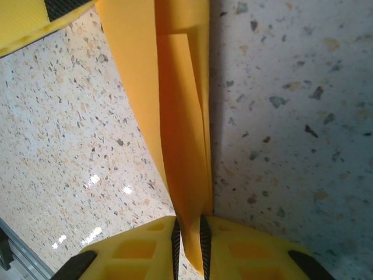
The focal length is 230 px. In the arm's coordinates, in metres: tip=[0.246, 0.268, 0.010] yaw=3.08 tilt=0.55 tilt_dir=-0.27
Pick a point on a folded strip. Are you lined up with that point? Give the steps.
Folded strip: at (175, 116)
Going straight down, the gripper lands at: (190, 226)
Offset right in the picture ≈ -0.004 m
Offset up in the picture ≈ 0.046 m
Picture right, in the arm's axes = (cos(yaw), sin(yaw)) = (cos(3.08), sin(3.08)) = (-0.998, 0.062)
Picture up, in the arm's axes = (-sin(yaw), cos(yaw)) = (-0.062, -0.998)
Move = offset right × picture right + offset up × picture up = -0.004 × (-0.998, 0.062) + 0.046 × (-0.062, -0.998) = (0.001, -0.046) m
New position = tip + move = (0.246, 0.268) + (0.001, -0.046) = (0.247, 0.222) m
Length of the move = √(0.001² + (-0.046)²) = 0.046 m
Lined up (within 0.02 m)? 0.046 ≥ 0.02, so no
